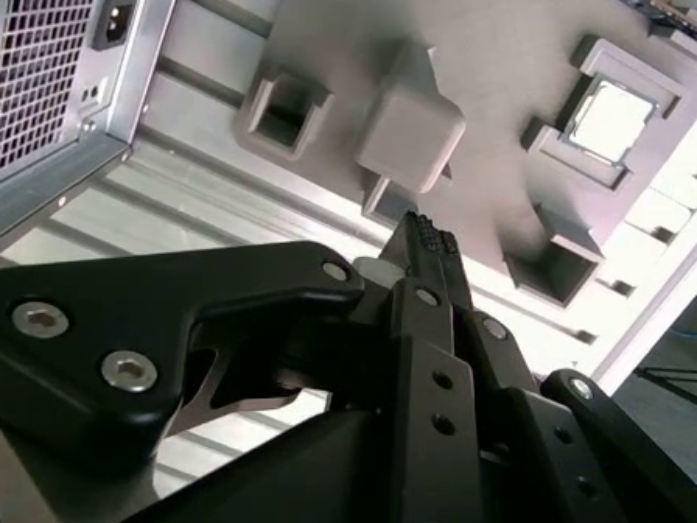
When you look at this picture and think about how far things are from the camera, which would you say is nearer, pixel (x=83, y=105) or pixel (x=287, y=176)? pixel (x=83, y=105)
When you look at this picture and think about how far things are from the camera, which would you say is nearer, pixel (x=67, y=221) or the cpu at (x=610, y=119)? cpu at (x=610, y=119)
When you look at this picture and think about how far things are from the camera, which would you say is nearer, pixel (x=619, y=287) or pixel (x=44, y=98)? pixel (x=44, y=98)
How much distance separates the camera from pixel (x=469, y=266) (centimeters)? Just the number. 37.1
